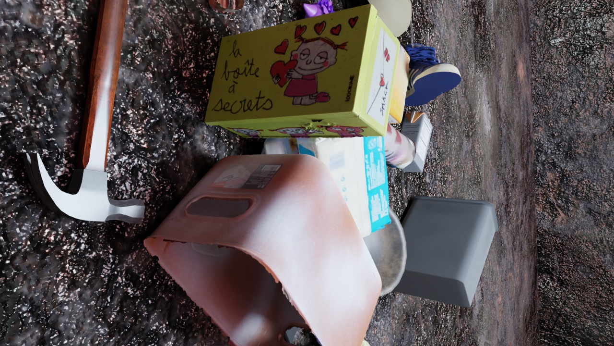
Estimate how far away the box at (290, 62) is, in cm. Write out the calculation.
Edges: (213, 73), (394, 73)
Actual size ~ 21.3 cm
Size in pixels = 394 - 213 = 181 px
Focal length ~ 440 px
Depth = focal length * actual size / size in pixels = 440 * 21.3 / 181 = 51.8 cm
